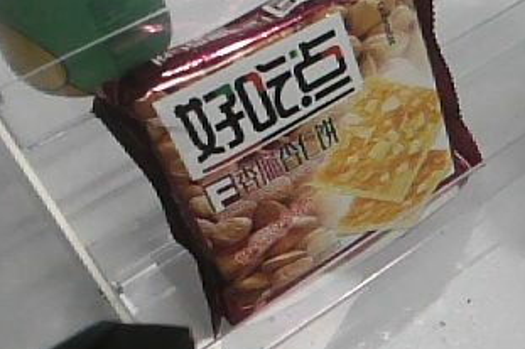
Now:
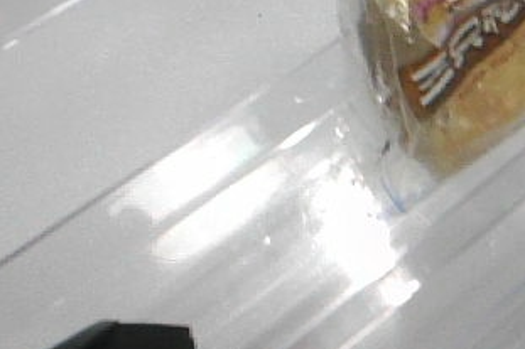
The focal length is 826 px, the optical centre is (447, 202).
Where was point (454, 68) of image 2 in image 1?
out of view
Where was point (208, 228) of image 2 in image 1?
out of view
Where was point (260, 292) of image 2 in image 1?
hidden
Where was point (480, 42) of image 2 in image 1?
out of view
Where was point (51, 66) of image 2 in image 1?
out of view
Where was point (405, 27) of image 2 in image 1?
out of view
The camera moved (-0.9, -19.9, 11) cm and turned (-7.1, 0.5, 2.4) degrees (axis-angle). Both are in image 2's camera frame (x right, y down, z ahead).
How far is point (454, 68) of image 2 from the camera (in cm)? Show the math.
Match in image 1: out of view, so can't triangulate
Depth by eye ≈ 22.7 cm
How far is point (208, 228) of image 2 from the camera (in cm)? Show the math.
Match in image 1: out of view, so can't triangulate
Depth by eye ≈ 39.0 cm
